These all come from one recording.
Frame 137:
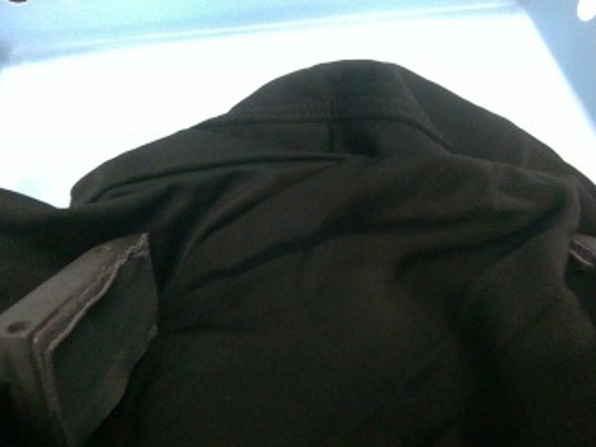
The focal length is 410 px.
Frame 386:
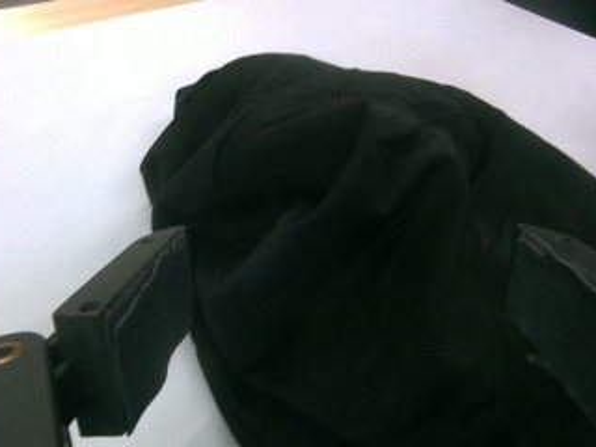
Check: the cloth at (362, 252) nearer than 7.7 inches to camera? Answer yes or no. yes
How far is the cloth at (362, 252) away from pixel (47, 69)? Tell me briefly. Best guess: 10.2 inches.
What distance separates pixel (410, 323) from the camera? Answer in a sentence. I'd estimate 4.4 inches.
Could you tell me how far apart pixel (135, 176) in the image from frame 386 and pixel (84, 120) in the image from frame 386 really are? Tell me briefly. approx 2.3 inches
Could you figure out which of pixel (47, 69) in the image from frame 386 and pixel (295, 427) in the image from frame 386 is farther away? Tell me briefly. Looks like pixel (47, 69) in the image from frame 386.
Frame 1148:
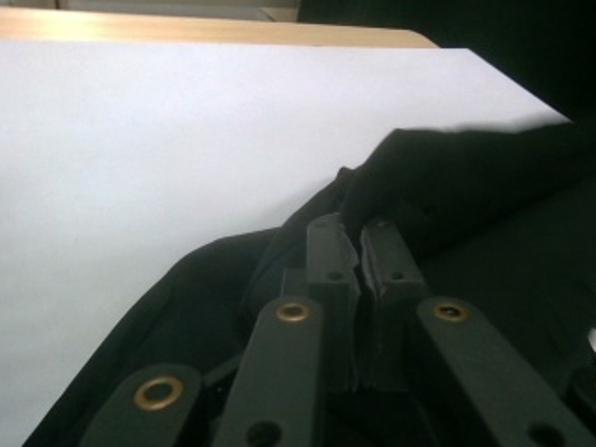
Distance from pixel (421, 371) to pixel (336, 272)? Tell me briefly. Looks like 1.0 inches.
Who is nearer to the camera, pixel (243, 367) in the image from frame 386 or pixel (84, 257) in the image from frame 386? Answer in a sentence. I'd say pixel (243, 367) in the image from frame 386.
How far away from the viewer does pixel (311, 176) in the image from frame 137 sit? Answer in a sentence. It's about 3.8 inches away.
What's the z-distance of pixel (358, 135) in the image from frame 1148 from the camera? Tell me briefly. Roughly 13.3 inches from the viewpoint.
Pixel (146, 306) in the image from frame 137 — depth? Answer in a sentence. I'd say 3.3 inches.
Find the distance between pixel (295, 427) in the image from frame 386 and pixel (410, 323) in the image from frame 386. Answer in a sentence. It's about 1.6 inches.
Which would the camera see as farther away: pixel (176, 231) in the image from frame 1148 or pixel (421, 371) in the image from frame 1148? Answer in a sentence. The more distant is pixel (176, 231) in the image from frame 1148.
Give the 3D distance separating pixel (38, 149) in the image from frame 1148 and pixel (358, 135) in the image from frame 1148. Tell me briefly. roughly 8.9 inches
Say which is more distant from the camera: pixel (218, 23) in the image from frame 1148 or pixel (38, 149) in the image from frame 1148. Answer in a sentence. Pixel (218, 23) in the image from frame 1148, it's more distant.
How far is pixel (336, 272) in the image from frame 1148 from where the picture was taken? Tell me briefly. Depth: 3.3 inches.
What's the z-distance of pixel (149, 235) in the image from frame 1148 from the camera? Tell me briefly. Somewhere near 8.3 inches.
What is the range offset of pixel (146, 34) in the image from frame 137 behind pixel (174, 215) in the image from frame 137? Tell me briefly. by 1.8 inches
